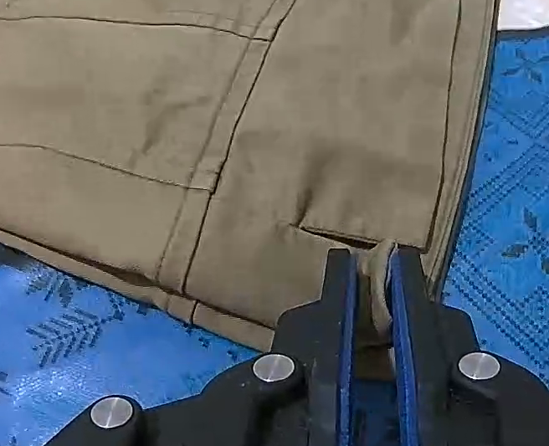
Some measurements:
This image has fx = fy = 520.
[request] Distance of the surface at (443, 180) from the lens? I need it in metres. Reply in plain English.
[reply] I'd say 0.141 m.
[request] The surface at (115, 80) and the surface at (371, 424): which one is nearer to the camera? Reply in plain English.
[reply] The surface at (371, 424) is nearer the lens.
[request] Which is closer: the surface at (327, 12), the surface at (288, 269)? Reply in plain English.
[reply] The closer one is the surface at (288, 269).
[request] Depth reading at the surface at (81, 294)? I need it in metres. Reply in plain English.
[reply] Approximately 0.126 m.
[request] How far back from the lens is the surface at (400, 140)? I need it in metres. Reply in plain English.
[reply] Estimated at 0.146 m.
